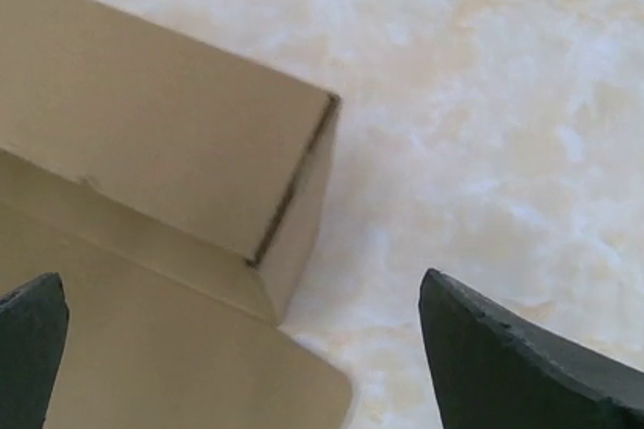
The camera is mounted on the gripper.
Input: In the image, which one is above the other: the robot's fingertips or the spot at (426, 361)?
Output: the robot's fingertips
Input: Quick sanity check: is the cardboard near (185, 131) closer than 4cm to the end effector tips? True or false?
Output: false
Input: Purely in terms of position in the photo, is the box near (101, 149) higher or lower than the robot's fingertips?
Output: higher
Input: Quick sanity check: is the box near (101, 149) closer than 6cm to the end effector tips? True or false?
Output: false
